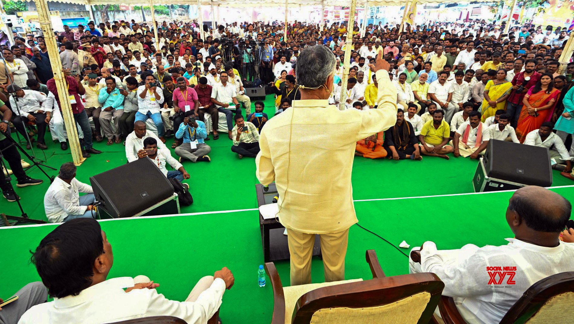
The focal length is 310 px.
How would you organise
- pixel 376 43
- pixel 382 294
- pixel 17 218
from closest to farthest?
pixel 382 294
pixel 17 218
pixel 376 43

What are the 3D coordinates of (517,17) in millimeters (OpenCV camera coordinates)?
(20091, -12564, 27000)

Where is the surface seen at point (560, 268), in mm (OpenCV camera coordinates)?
(1206, 469, 1366)

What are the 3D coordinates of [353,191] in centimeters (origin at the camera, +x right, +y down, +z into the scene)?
(90, 40, 423)

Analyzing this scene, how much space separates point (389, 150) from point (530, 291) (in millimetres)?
4135

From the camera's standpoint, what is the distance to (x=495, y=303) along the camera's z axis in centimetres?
141

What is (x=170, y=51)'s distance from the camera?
417 inches

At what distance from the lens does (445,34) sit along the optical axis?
15.0m

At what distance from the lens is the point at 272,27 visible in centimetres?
2052

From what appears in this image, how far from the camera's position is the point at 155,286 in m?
1.66

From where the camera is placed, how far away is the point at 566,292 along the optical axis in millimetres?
1123

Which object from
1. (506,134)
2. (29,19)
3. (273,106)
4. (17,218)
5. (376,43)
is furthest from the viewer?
(29,19)

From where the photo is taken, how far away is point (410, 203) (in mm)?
3451

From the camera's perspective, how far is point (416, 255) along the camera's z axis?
1880mm

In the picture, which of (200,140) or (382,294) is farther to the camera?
(200,140)

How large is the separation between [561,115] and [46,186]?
7.63m

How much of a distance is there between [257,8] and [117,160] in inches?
1250

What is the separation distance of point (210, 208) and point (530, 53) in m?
9.27

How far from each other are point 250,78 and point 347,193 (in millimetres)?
9026

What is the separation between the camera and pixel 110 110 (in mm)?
5781

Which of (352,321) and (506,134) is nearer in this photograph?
(352,321)

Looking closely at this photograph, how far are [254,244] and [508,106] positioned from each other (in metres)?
5.72
